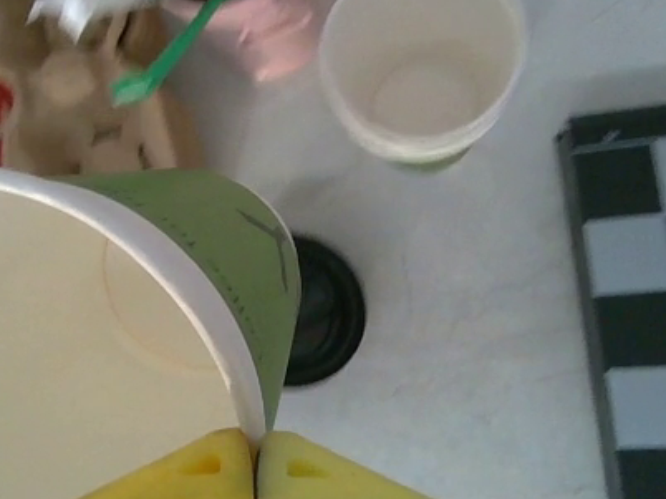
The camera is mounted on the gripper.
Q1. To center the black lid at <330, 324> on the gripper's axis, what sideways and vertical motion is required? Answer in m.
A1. You'd move 0.049 m to the right and 0.157 m down.

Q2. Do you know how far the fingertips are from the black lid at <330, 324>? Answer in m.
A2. Estimated at 0.308 m.

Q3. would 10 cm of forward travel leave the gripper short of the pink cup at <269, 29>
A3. yes

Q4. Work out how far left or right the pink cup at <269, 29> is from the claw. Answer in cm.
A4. Roughly 1.1 cm to the right.

